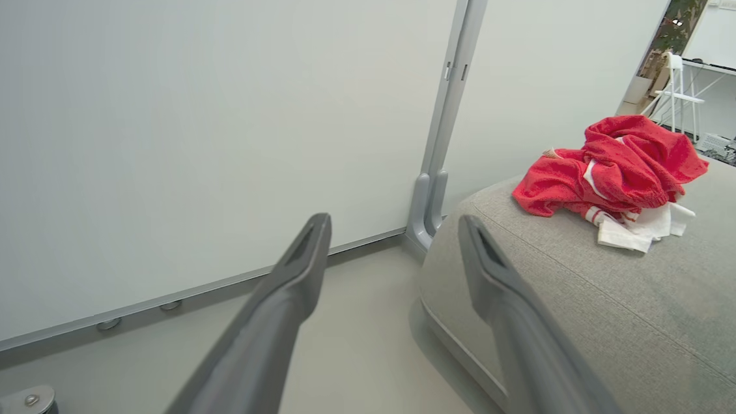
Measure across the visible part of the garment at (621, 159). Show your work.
Real size ≈ 16.7 cm
Edges: (595, 224), (640, 115)
Apparent size = sqrt((640 - 595)^2 + (224 - 115)^2) = 118 px
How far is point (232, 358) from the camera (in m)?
0.059
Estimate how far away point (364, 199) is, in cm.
73.4
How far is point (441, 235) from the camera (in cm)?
54.6
